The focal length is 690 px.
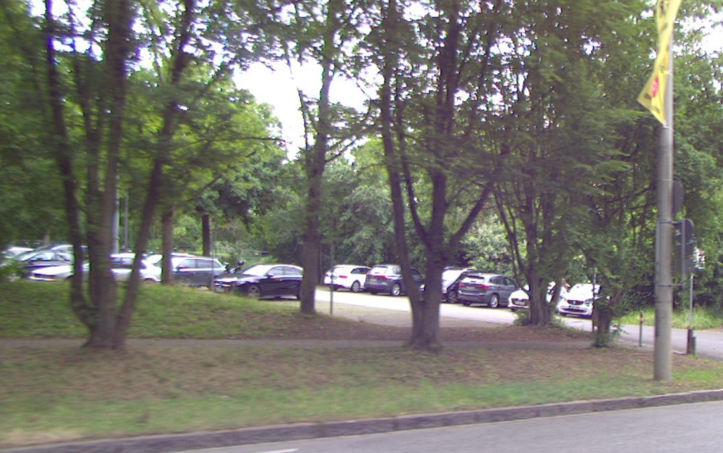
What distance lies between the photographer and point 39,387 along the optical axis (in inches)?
365

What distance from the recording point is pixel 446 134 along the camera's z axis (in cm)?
1164

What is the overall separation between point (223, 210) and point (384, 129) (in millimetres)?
44062

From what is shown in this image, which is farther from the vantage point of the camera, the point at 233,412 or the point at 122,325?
the point at 122,325

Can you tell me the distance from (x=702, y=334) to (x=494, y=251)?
1645 centimetres

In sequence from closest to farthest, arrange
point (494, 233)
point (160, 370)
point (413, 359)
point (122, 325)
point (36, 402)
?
point (36, 402) → point (160, 370) → point (122, 325) → point (413, 359) → point (494, 233)

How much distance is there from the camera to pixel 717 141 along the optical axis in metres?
14.7

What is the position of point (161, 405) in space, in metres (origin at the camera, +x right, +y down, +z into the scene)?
(-2.40, 2.10, 8.63)

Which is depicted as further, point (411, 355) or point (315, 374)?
point (411, 355)

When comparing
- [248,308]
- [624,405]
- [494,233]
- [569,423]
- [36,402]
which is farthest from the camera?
[494,233]

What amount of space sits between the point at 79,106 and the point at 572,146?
909 centimetres

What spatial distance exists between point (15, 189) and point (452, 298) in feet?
70.4

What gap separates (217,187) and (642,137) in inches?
1631

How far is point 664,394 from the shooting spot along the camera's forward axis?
979 cm

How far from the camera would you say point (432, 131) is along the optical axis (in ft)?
36.4

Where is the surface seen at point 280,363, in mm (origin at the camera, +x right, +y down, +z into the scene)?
(-1261, 2085, 11115)

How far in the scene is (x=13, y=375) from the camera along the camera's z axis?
961cm

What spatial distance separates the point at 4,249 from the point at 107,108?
1178 cm

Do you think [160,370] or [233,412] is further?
[160,370]

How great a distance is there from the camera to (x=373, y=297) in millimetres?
31656

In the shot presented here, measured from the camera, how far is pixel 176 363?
10.6m

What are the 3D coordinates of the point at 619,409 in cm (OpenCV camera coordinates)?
(353, 240, 898)

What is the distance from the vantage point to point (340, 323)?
62.7 feet
